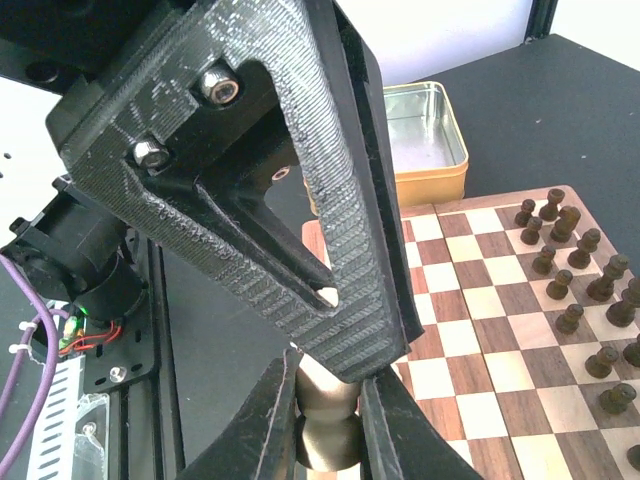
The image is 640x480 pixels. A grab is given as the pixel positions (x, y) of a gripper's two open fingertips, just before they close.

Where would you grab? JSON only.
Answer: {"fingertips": [[575, 242], [587, 269]]}

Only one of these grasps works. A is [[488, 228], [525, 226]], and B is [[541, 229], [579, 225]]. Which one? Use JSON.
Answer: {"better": "B", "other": "misses"}

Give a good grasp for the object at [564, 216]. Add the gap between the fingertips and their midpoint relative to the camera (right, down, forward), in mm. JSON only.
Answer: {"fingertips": [[542, 234], [583, 229]], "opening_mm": 37, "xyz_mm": [228, -9, 359]}

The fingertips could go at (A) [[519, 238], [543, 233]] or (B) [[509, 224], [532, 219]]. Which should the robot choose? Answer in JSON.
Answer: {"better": "A", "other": "slips"}

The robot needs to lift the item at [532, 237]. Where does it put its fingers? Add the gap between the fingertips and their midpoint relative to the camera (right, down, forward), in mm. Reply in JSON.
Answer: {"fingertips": [[519, 239], [541, 230]], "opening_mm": 24, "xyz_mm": [202, -6, 365]}

